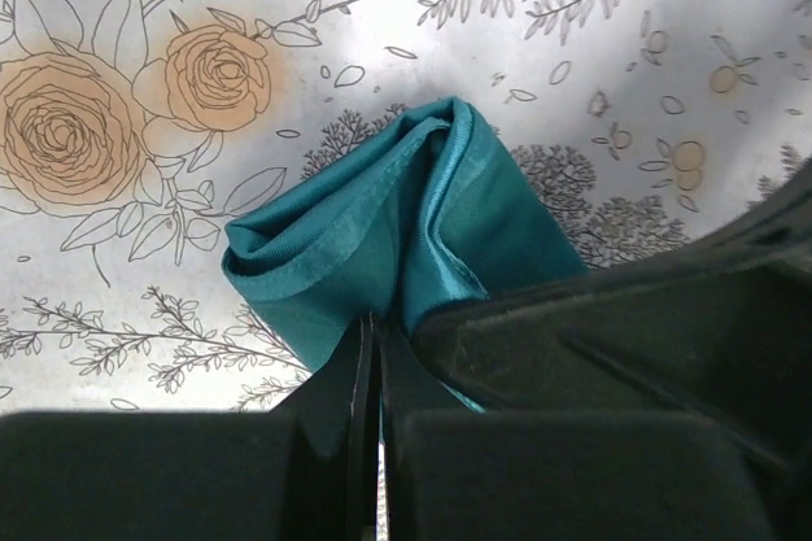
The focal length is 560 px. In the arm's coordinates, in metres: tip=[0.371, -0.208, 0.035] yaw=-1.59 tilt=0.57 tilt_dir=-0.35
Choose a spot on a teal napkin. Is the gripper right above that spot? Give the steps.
Teal napkin: pixel (415, 230)
Where the gripper would land: (363, 293)
Gap right in the picture ≈ 0.011 m
Gap up in the picture ≈ 0.025 m
Picture right, in the arm's axes = (cos(yaw), sin(yaw)) = (cos(-1.59), sin(-1.59)) = (-0.019, -1.000)
Picture up, in the arm's axes = (-sin(yaw), cos(yaw)) = (1.000, -0.019)
Move = gap right · picture right + gap up · picture up = 0.011 · (-0.019, -1.000) + 0.025 · (1.000, -0.019) = (0.025, -0.011) m
Goal = tip + move = (0.371, -0.208) + (0.025, -0.011) = (0.396, -0.219) m
Distance to move = √(0.025² + (-0.011)²) = 0.027 m
Lined up (within 0.02 m)? 0.027 ≥ 0.02, so no
